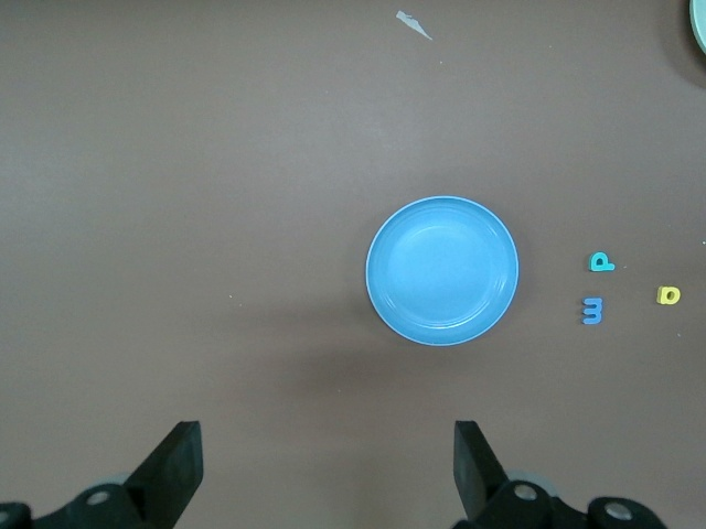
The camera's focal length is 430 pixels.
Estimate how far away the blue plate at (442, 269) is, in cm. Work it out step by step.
True size ≈ 19.5 cm
Edge pixels: (366, 271), (517, 271)
Size in the image = 517 - 366 = 151 px
Depth = focal length * true size / size in the image = 430 * 19.5 / 151 = 55.5 cm
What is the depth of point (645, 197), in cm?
55.7
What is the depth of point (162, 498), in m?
0.120
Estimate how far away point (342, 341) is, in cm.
59.2
